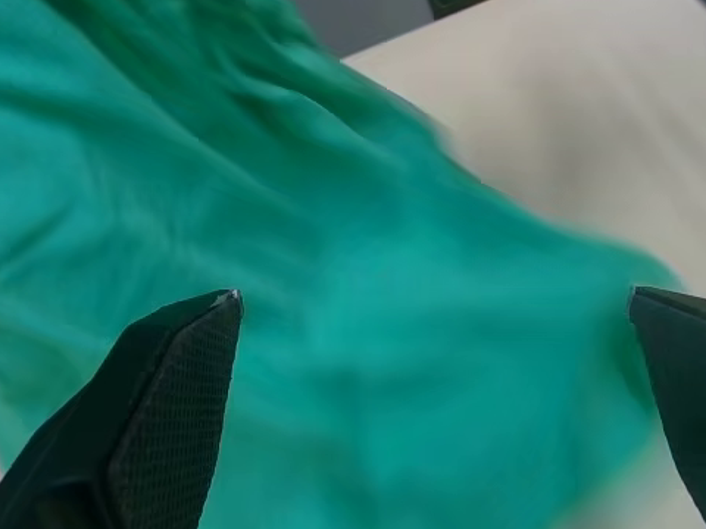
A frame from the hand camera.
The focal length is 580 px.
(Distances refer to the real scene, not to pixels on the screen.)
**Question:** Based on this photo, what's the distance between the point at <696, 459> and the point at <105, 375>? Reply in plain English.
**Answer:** Straight-line distance, the point at <696, 459> to the point at <105, 375>: 8.0 cm.

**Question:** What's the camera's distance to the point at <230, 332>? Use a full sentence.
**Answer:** The camera sees the point at <230, 332> at a depth of 9.8 cm.

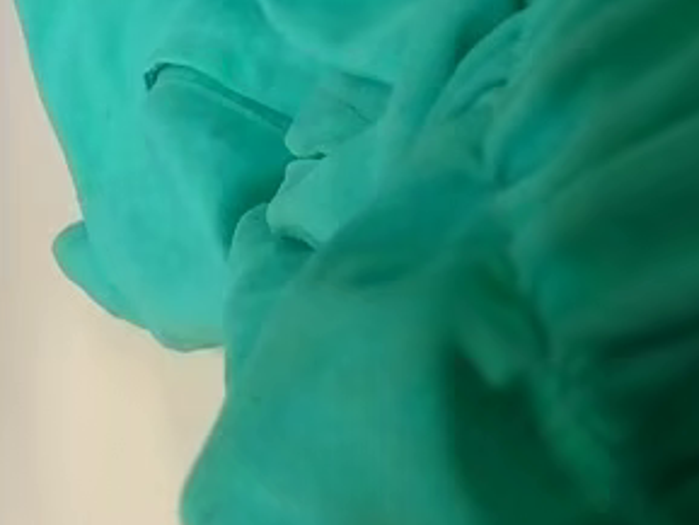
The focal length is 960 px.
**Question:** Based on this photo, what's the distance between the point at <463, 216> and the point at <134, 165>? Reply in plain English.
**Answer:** Straight-line distance, the point at <463, 216> to the point at <134, 165>: 13.9 cm.

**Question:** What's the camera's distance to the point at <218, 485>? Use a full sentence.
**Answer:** The camera sees the point at <218, 485> at a depth of 8.5 cm.

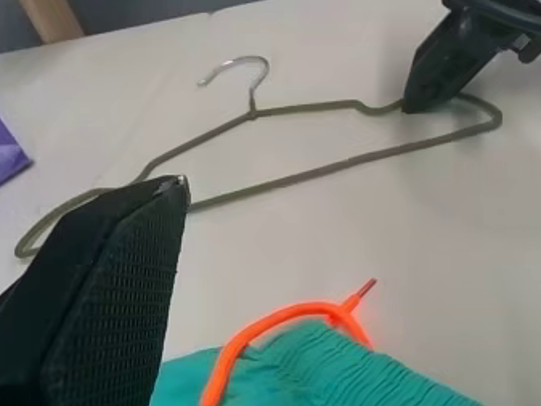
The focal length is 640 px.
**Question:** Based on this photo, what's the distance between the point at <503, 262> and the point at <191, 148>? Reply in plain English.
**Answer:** Straight-line distance, the point at <503, 262> to the point at <191, 148>: 22.4 cm.

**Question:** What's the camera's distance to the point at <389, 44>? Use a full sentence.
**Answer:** The camera sees the point at <389, 44> at a depth of 40.9 cm.

